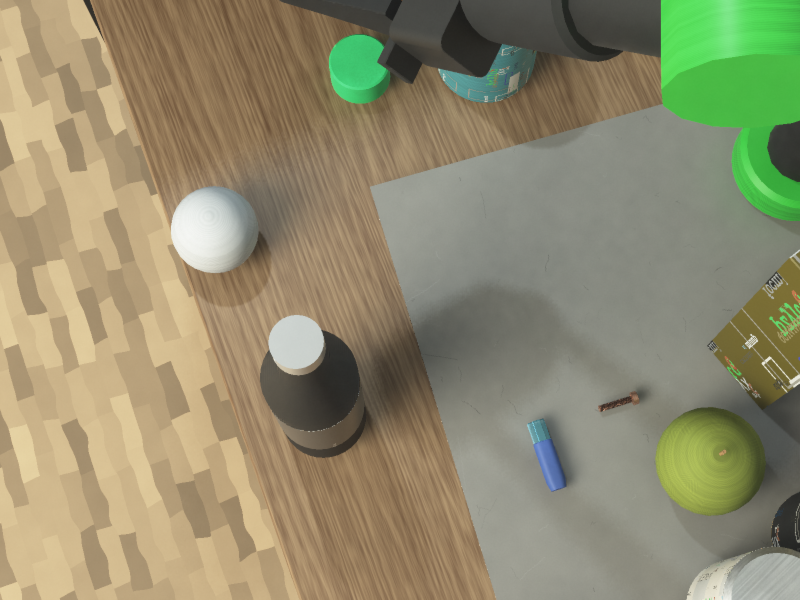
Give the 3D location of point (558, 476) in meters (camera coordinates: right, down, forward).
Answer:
(0.109, 0.121, 0.931)

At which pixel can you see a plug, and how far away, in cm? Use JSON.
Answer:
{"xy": [547, 455], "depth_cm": 93.5}

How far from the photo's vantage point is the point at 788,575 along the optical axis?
2.640 feet

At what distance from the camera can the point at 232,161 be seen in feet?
3.307

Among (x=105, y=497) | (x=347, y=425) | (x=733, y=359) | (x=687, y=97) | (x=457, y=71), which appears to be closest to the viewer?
(x=687, y=97)

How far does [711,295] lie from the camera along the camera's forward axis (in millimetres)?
975

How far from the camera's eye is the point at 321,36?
103.3 cm

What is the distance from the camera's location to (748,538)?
3.053ft

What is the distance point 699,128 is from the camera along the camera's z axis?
1.008 m

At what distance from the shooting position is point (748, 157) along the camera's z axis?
96.4cm

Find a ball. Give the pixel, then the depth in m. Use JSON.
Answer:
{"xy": [214, 229], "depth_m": 0.932}

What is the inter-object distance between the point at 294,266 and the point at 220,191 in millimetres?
81

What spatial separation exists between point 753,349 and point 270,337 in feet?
1.114

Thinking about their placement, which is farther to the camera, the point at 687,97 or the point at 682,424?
the point at 682,424

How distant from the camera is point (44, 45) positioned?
173.4 centimetres

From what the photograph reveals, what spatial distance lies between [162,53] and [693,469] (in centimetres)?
49.9

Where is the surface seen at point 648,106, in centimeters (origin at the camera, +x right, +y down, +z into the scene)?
(18.6, -14.5, 101.6)

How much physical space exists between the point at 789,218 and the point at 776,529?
0.739ft

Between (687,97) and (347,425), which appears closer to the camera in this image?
(687,97)
